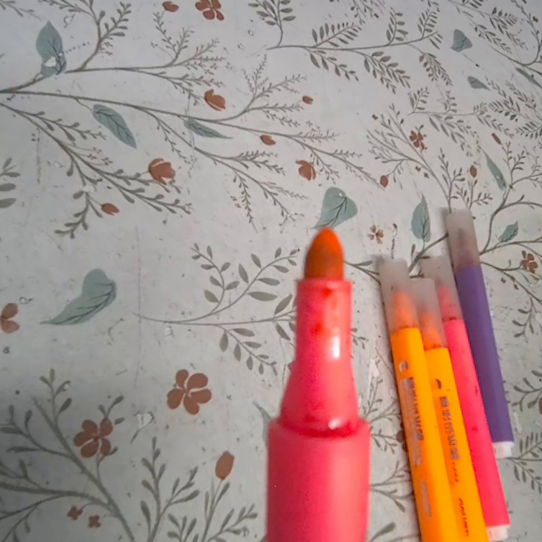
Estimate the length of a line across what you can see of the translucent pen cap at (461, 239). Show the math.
Actual size ≈ 3.4 cm
Edges: (456, 210), (466, 266)
Size in the image = √((466 − 456)² + (266 − 210)²) = 57 px
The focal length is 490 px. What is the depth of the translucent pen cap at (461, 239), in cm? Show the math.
Depth = focal length × actual size ÷ size in the image = 490 × 3.4 ÷ 57 = 29.2 cm
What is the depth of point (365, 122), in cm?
29.3
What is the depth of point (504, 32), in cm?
42.8
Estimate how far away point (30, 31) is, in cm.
20.8
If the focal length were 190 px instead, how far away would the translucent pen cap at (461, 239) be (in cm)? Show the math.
Depth = focal length × actual size ÷ size in the image = 190 × 3.4 ÷ 57 = 11.3 cm
